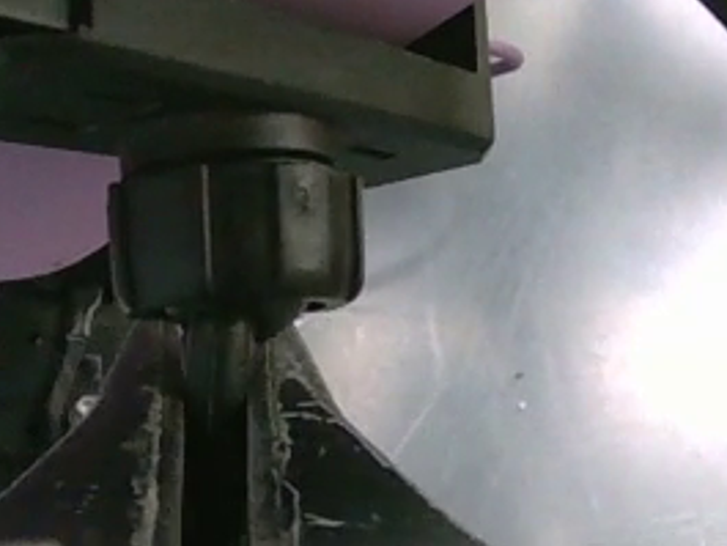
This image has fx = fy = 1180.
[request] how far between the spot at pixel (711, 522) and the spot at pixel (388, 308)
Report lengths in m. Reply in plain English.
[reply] Estimated: 0.154 m.
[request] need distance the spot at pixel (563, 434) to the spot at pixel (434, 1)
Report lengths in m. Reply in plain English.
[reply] The distance is about 0.390 m.
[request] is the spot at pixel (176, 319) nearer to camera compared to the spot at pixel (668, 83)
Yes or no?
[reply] yes
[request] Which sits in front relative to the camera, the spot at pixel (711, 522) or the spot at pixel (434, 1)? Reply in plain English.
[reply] The spot at pixel (434, 1), it seems.
